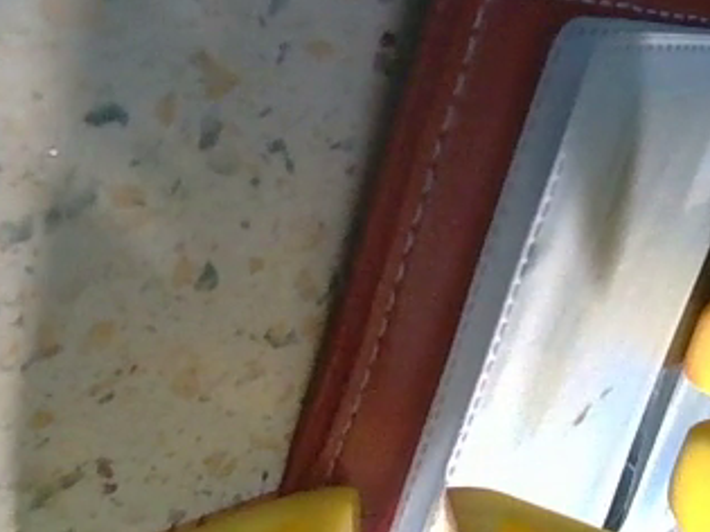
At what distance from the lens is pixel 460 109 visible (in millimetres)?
72

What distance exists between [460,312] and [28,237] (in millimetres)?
42

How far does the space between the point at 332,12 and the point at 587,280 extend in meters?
0.050

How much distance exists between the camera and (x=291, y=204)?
71 mm

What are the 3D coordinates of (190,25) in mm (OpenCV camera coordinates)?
(-11, -16, 57)

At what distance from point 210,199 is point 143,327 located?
0.036 ft

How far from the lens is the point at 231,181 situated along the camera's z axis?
0.216ft

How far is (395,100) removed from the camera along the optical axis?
0.074 meters

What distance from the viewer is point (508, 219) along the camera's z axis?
83mm

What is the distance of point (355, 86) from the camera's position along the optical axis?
7.0 cm

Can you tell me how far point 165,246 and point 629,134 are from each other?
0.052m

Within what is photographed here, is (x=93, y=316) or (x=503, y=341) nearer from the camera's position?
(x=93, y=316)

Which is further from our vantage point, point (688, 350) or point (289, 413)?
point (688, 350)

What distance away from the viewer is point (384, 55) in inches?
2.76

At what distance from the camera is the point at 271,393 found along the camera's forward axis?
82 millimetres

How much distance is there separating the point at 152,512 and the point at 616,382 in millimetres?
69

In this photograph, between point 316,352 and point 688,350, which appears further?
point 688,350

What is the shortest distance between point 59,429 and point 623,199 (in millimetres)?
63

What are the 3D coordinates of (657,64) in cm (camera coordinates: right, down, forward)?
(3.1, -2.1, 8.8)

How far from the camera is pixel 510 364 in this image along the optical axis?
0.095 metres

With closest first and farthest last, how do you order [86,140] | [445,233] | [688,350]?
[86,140]
[445,233]
[688,350]

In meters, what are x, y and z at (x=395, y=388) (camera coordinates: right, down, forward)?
(0.004, 0.012, 0.085)

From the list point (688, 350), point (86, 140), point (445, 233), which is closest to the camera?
point (86, 140)
